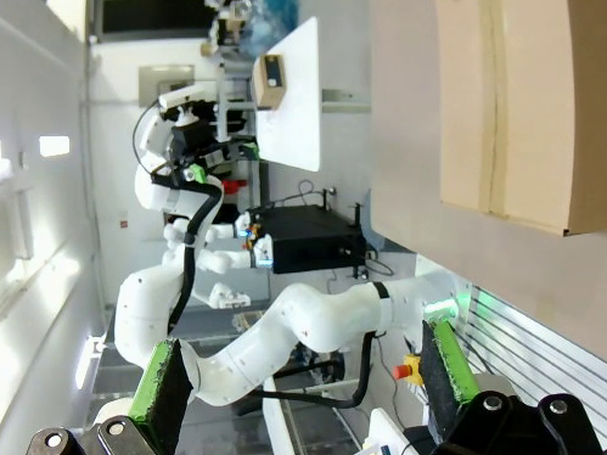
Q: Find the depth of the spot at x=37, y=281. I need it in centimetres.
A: 304.0 cm
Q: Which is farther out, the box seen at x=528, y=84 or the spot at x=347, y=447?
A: the spot at x=347, y=447
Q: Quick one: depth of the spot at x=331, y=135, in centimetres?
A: 337.4 cm
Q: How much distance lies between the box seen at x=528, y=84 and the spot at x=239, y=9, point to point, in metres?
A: 4.346 m
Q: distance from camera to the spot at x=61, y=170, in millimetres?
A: 3821 mm
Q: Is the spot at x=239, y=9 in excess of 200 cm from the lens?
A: yep
